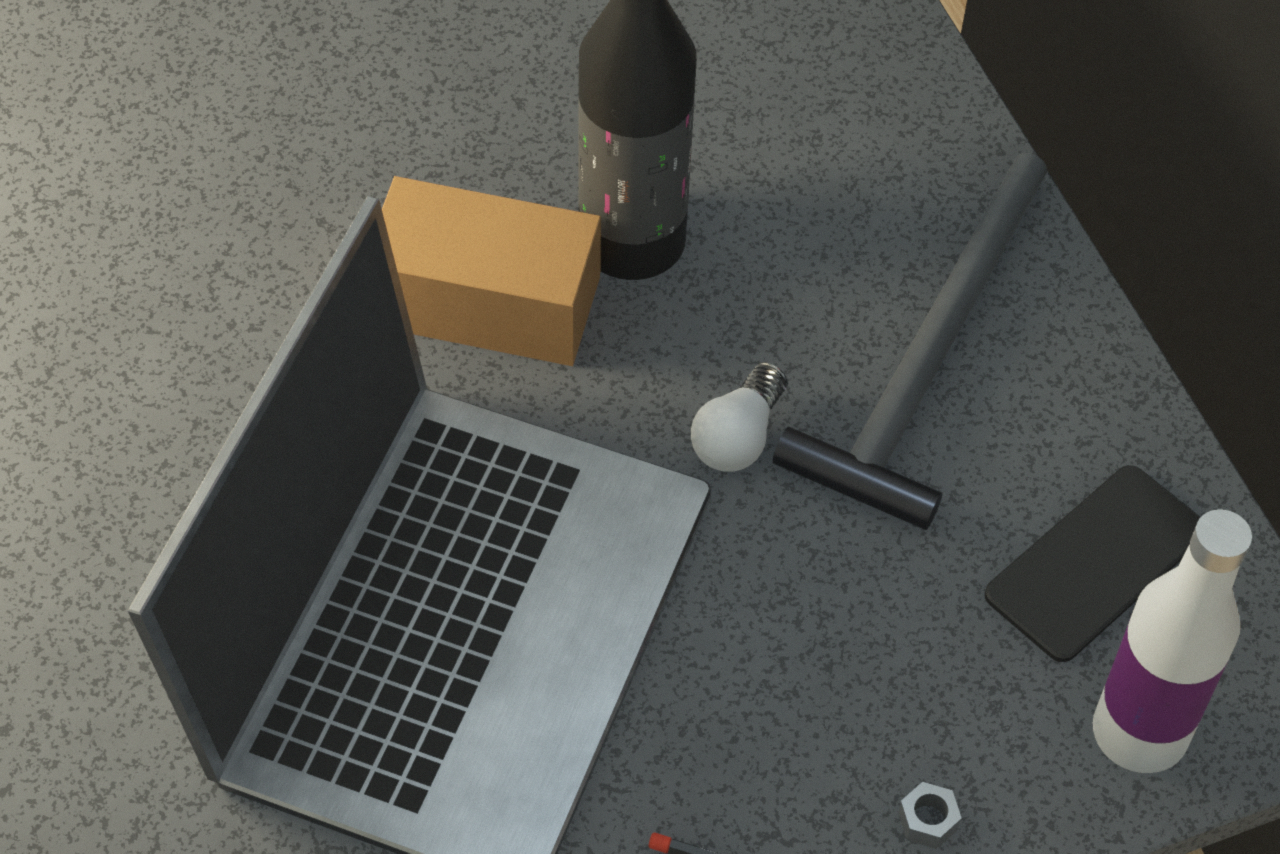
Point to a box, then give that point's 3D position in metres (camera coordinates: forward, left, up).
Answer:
(493, 269), at (1.601, 0.097, 0.104)

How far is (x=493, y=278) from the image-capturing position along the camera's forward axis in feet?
5.24

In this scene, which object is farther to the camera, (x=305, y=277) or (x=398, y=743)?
(x=305, y=277)

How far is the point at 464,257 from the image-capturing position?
1.61 metres

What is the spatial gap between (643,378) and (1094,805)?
41.6cm

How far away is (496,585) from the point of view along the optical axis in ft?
5.02

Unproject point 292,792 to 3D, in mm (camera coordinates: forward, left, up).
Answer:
(1447, 208, -219)

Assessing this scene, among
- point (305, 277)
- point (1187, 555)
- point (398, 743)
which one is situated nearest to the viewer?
point (1187, 555)

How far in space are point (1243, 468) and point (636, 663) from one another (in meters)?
0.79

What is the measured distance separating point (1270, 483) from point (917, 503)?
60.4 cm

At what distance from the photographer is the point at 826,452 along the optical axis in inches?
62.03

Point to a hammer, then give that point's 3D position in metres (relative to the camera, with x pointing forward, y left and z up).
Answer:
[916,371], at (1.615, -0.185, 0.037)

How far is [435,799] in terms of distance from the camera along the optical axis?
56.94 inches

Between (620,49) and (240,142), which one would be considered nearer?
(620,49)

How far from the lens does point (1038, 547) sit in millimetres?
1560

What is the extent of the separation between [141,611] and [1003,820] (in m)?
0.53

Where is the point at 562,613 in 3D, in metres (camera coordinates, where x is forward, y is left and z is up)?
(1.520, 0.049, -0.117)

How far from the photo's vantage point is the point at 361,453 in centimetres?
153.4

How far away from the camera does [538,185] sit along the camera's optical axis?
5.679 feet
